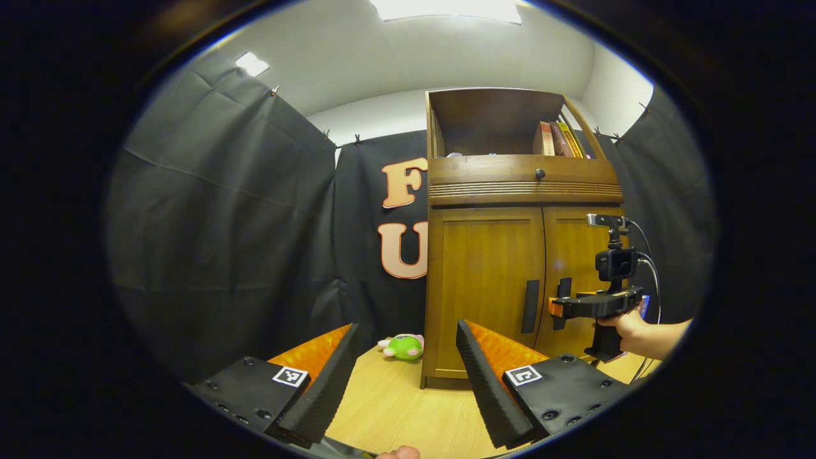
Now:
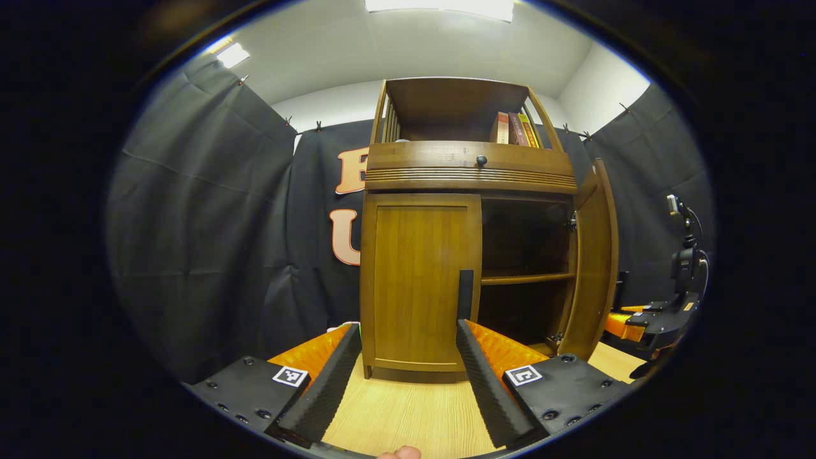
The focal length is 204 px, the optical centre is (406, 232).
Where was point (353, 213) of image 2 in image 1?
[402, 227]
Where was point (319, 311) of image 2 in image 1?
[365, 323]
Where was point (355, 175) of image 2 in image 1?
[401, 189]
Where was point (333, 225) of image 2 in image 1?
[382, 239]
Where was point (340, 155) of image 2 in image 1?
[384, 169]
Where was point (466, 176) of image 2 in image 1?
[526, 190]
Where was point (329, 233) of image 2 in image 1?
[377, 247]
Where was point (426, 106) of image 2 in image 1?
[468, 117]
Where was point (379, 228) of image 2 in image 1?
[446, 243]
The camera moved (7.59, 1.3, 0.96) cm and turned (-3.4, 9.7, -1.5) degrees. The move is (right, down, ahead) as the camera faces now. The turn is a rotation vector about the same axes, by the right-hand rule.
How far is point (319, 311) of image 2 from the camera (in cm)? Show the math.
Same point in image 1: (365, 323)
Lens distortion: too large to triangulate
Estimated depth ≈ 96.5 cm
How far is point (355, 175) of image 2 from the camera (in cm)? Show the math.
Same point in image 1: (401, 189)
Lens distortion: too large to triangulate
Estimated depth ≈ 103.4 cm
